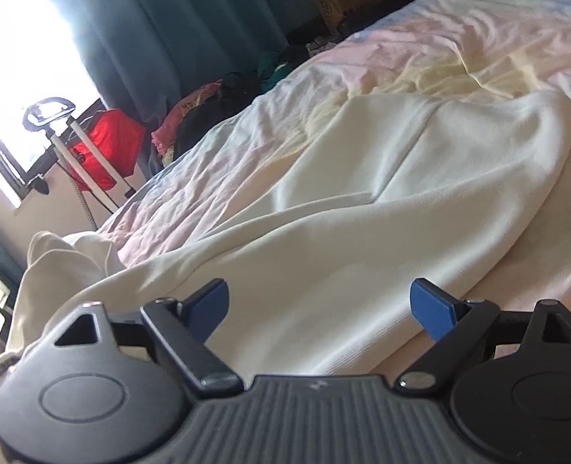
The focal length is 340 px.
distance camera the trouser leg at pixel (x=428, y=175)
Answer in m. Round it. Estimated at 0.25m.
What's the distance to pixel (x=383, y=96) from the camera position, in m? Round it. It's 0.32m away.
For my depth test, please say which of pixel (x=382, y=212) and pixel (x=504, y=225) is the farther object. Pixel (x=382, y=212) is the farther one.
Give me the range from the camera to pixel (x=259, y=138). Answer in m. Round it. Looks like 0.53m.
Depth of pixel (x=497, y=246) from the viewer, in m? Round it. Pixel (x=497, y=246) sits about 0.17m away.
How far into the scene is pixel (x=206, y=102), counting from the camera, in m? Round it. It's about 1.12m away.
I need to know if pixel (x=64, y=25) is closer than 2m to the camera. yep
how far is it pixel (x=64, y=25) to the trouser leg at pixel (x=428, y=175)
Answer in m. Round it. About 1.75m.
